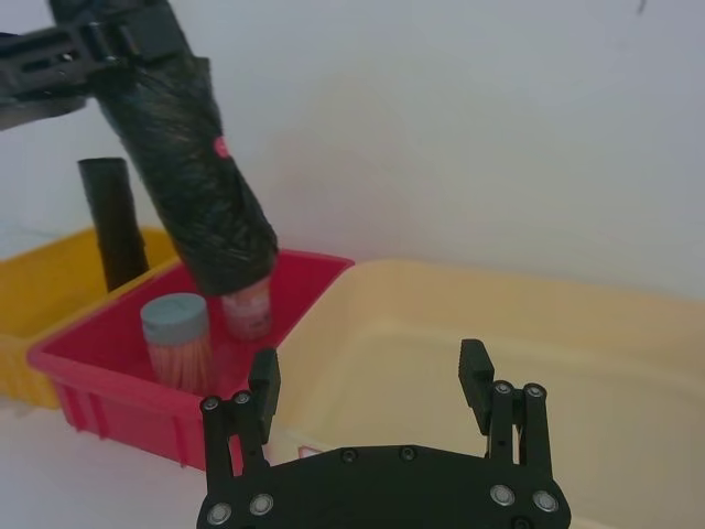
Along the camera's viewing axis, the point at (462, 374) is 17 cm out.
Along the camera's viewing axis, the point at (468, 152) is 43 cm out.
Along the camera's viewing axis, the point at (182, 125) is 20 cm out.
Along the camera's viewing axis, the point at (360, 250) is 51 cm out.
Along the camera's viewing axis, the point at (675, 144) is 36 cm out.
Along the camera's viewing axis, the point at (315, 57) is 45 cm out.
